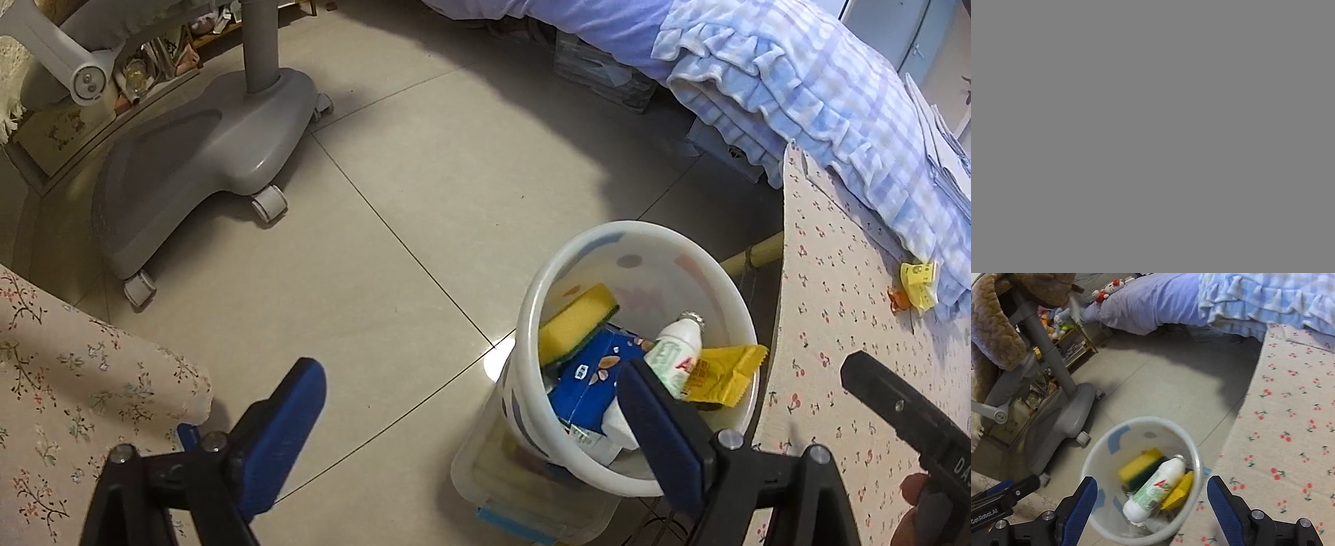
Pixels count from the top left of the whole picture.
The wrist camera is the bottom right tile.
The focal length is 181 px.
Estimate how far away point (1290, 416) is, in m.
0.17
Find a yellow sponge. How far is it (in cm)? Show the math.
Position in the image: (1139, 464)
Endpoints: (1123, 485), (1158, 449)
Size in the image = √((1158 - 1123)² + (485 - 449)²) = 50 px
Real size ≈ 9.3 cm
Depth = focal length × real size / size in the image = 181 × 9.3 / 50 = 33.7 cm
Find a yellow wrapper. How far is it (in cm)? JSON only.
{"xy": [1179, 494], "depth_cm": 19.9}
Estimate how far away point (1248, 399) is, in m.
0.21
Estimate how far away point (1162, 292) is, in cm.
54.9
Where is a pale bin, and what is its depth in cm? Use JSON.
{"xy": [1105, 521], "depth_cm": 23.7}
